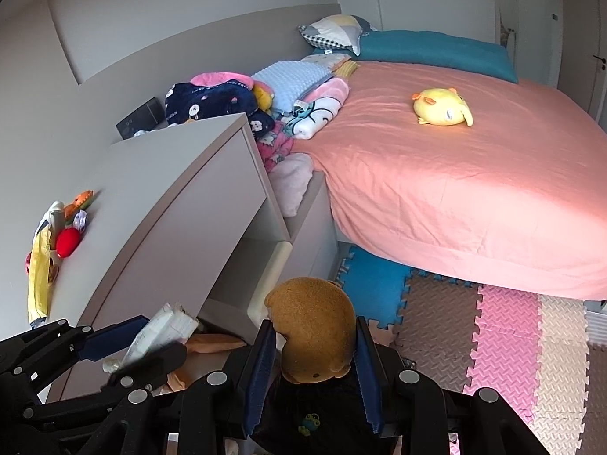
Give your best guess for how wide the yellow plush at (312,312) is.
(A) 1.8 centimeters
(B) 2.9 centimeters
B
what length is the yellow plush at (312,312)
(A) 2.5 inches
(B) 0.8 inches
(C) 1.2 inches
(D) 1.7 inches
D
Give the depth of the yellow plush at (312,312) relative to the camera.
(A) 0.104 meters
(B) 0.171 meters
A
